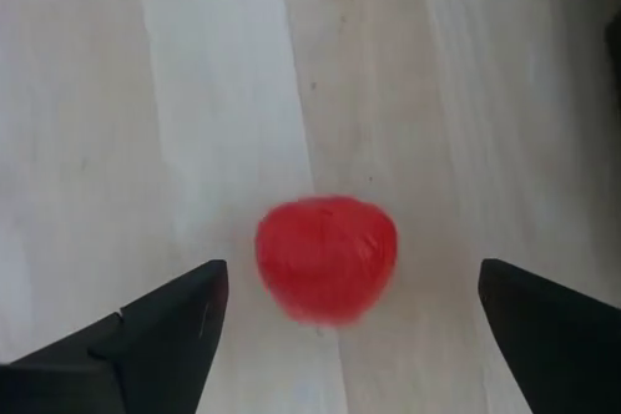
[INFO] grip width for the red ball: 1.4 in.
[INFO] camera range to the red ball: 4.0 in.
